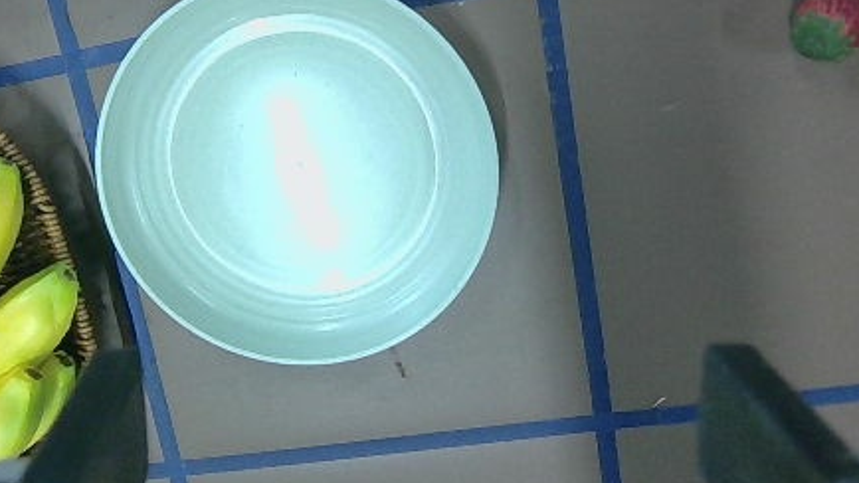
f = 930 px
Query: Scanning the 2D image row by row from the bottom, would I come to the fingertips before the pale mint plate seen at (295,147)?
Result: Yes
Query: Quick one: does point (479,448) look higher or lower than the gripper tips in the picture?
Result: Lower
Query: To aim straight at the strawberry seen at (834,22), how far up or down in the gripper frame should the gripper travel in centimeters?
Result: Up 3.8 cm
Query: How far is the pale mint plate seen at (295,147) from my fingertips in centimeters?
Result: 30.6 cm
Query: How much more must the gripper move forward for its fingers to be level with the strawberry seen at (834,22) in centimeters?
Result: 25.7 cm
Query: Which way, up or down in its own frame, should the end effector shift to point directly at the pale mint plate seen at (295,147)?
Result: Down
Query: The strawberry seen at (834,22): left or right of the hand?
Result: Right
